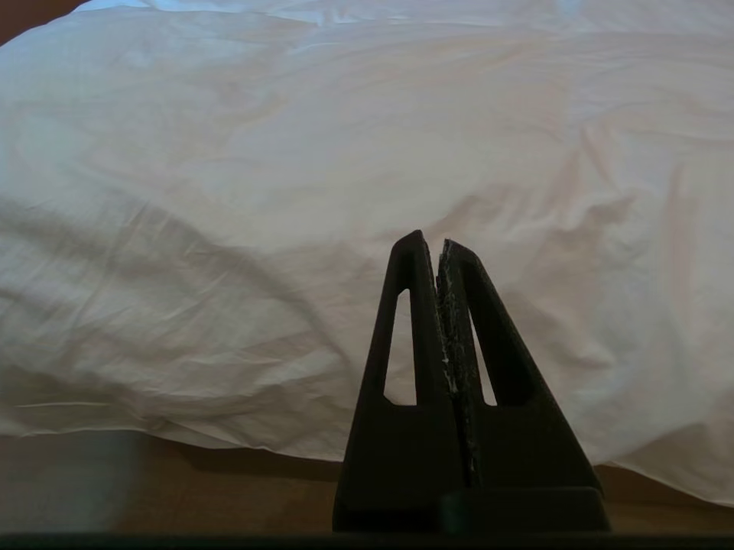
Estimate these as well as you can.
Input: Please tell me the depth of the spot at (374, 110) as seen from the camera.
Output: 0.442 metres
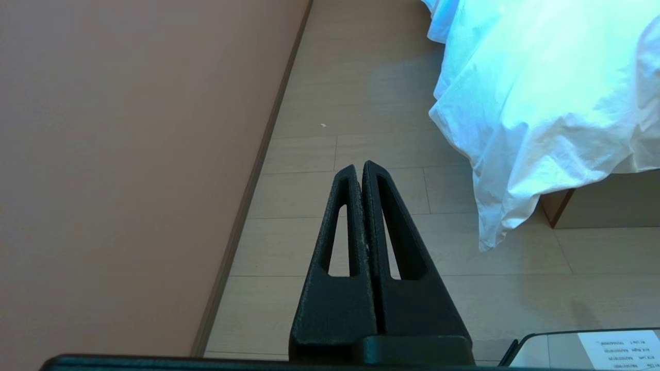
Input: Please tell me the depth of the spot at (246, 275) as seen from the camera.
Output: 0.912 metres
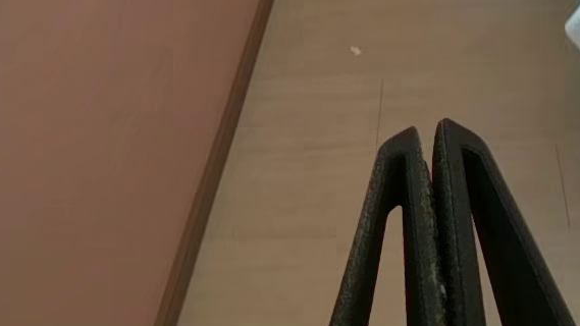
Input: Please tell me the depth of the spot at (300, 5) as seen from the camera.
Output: 1.489 metres
